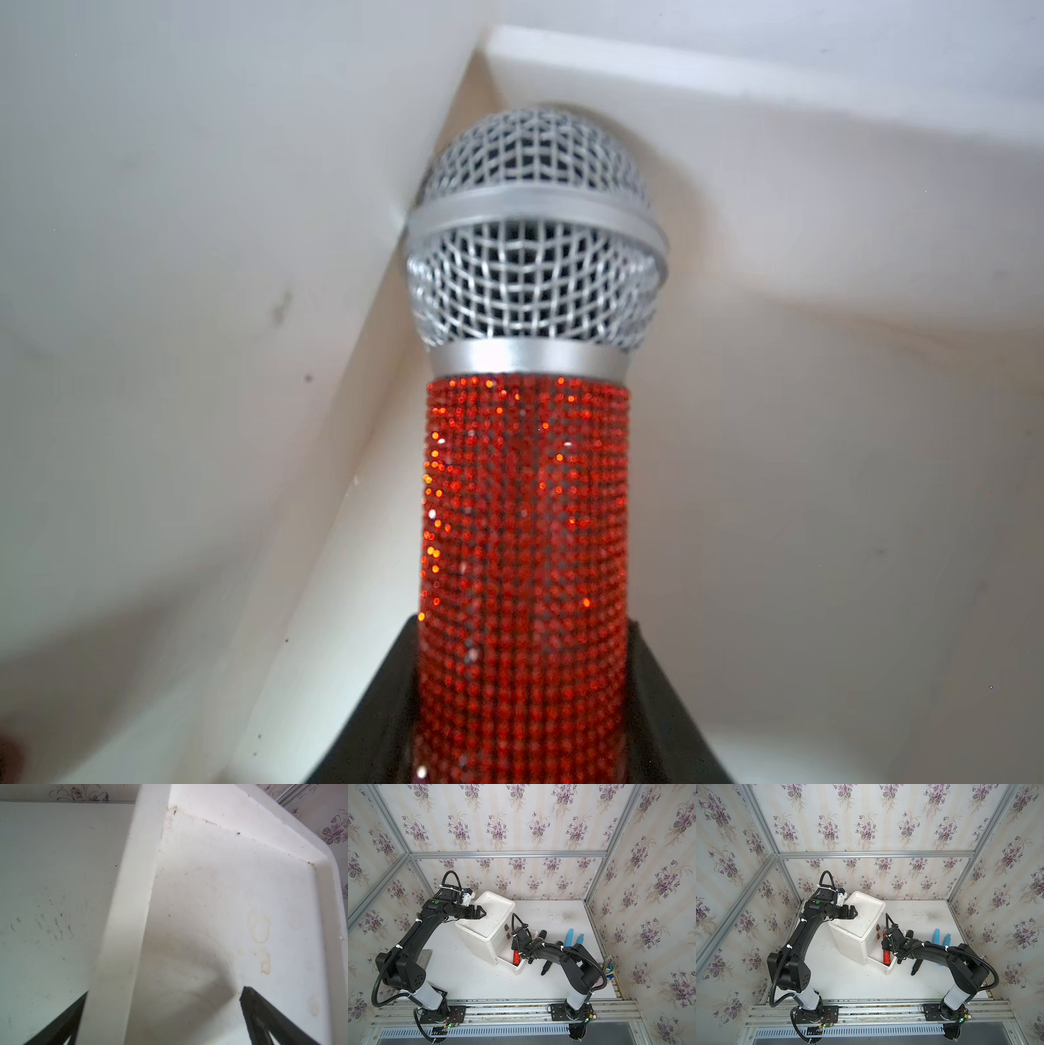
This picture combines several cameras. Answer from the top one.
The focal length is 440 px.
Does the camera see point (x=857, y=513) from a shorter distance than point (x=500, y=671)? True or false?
False.
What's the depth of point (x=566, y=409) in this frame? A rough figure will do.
7 cm.
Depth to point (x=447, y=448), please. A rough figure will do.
7 cm.
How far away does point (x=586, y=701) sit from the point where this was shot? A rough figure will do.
7 cm.
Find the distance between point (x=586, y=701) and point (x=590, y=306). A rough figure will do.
6 cm.
